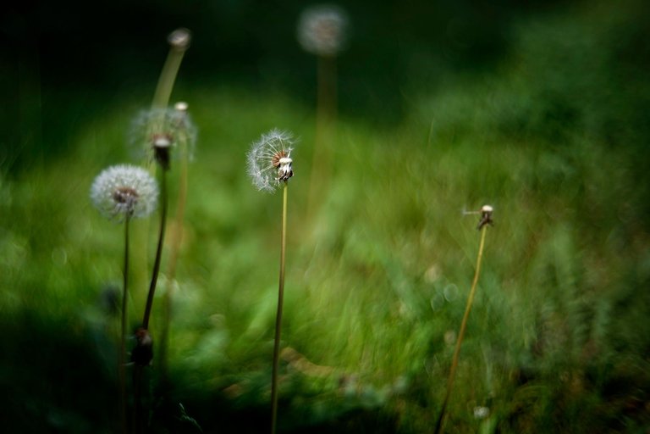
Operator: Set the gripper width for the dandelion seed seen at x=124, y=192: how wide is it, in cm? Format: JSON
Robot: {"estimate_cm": 4.3}
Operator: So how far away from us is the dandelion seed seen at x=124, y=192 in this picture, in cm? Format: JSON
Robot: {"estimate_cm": 59.1}
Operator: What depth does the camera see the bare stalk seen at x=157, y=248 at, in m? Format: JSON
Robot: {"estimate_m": 0.554}
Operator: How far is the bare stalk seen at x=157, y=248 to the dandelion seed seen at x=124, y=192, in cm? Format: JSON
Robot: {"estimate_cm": 5.8}
